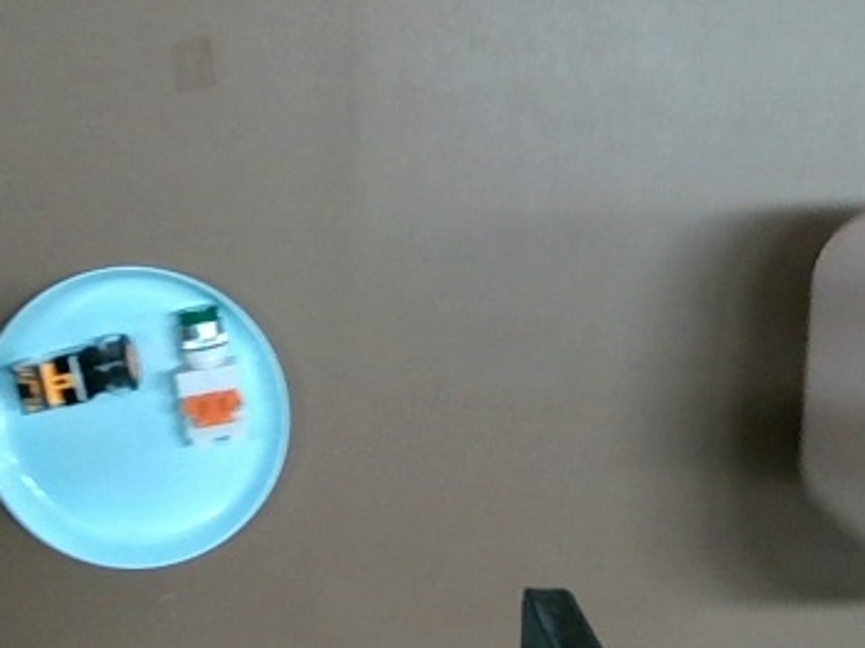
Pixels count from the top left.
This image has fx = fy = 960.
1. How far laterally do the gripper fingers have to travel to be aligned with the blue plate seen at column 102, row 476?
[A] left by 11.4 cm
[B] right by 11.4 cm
[A] left by 11.4 cm
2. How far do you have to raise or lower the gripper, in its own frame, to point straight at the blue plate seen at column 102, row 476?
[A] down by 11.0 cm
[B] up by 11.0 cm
[A] down by 11.0 cm
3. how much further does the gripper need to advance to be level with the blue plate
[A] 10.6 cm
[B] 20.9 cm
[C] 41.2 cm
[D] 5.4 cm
[C] 41.2 cm
